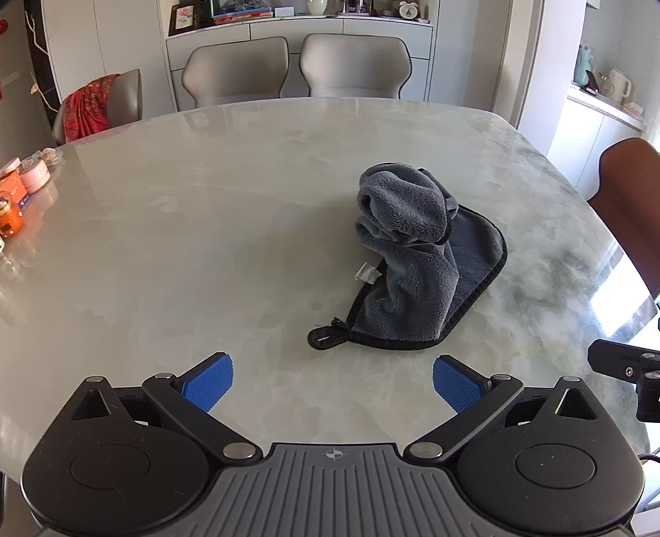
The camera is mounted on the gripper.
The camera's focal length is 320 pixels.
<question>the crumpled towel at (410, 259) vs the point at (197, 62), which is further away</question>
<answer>the point at (197, 62)</answer>
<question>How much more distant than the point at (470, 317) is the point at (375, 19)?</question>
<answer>32.4 in</answer>
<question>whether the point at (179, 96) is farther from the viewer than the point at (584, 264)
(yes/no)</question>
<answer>yes</answer>
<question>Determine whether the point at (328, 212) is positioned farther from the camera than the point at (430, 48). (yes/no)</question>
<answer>no</answer>
